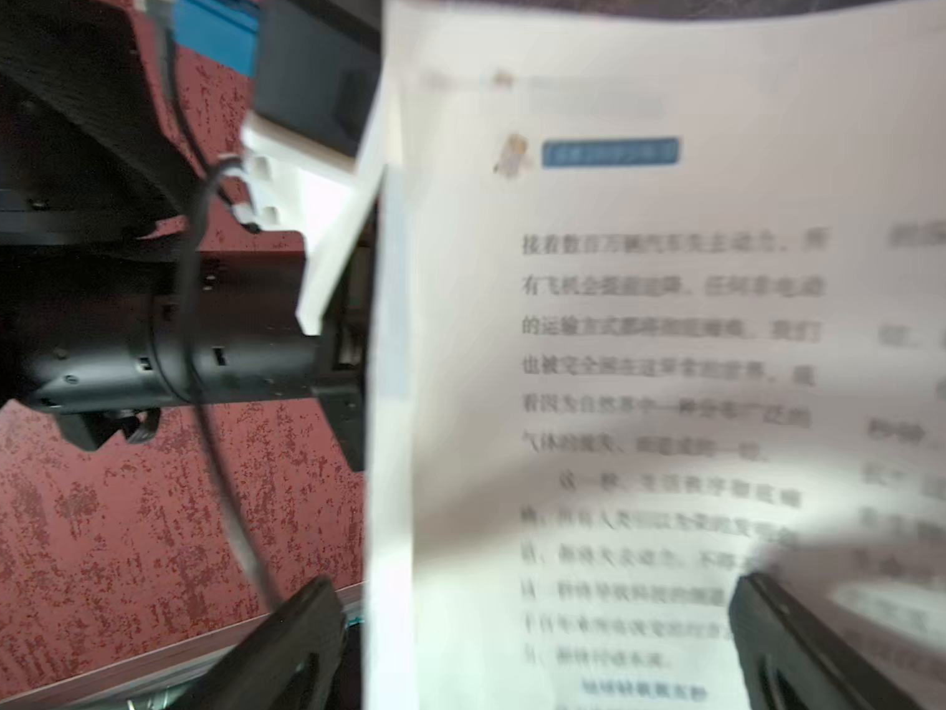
Along the direction of approach, how far does the page at [773, 255] lie ahead of the tips? Use centimeters. Use a full sentence.
The approach depth from the fingertips to the page at [773, 255] is about 2.3 centimetres.
Teleop check: in the wrist view, should I jog up or down to line up with the page at [773, 255], and how far? Use centimeters. Use a full sentence.
In the wrist camera image, the vertical offset of the page at [773, 255] from the gripper's pointing line is 6.8 centimetres up.
For the next grasp on the page at [773, 255], shift left or shift right? Use a full sentence.
Horizontally, the page at [773, 255] is offset from the gripper to the right.
